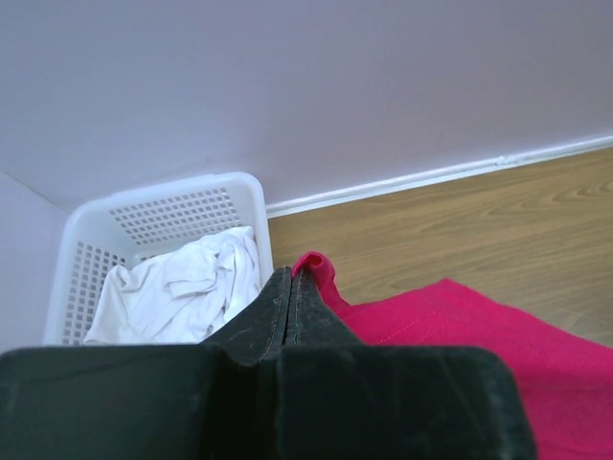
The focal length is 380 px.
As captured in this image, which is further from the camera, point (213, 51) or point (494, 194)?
point (494, 194)

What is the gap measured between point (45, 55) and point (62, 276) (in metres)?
0.26

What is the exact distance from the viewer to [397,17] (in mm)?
328

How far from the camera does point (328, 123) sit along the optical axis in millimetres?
438

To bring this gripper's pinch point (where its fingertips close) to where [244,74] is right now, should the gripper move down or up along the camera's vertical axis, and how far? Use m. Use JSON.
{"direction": "up", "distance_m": 0.170}

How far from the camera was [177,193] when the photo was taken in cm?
48.5

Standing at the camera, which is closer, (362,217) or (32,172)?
(32,172)

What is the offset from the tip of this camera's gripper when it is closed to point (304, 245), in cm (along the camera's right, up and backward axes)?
(-0.1, 0.1, -39.2)

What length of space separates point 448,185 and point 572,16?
242 millimetres

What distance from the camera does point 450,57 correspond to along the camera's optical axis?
14.85 inches

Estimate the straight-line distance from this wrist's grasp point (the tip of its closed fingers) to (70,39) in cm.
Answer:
29.4

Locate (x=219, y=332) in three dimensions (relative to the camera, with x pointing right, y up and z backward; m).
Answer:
(-0.021, -0.022, -0.086)

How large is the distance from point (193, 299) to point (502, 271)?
41.0 cm

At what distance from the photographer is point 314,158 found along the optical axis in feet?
1.62

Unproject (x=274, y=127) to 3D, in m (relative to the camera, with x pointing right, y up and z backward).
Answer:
(-0.040, 0.124, -0.431)

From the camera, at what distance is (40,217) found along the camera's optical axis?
1.506 feet

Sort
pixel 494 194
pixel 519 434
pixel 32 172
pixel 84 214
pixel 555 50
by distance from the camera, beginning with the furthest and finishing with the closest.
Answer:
pixel 494 194 > pixel 84 214 > pixel 32 172 > pixel 555 50 > pixel 519 434

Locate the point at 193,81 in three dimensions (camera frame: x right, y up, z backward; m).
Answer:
(-0.110, 0.146, -0.355)

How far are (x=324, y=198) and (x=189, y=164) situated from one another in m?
0.20

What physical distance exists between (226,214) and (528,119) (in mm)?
424

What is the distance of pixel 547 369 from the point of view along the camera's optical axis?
26.9cm

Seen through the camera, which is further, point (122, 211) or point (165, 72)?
point (122, 211)

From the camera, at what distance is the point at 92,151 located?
0.41 meters

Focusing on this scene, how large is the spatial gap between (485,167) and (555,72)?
0.16 meters

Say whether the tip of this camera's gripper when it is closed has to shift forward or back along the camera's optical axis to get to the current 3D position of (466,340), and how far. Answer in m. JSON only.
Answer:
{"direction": "forward", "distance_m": 0.116}

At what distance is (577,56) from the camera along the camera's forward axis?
1.319ft

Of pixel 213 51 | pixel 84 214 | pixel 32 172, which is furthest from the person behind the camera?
pixel 84 214
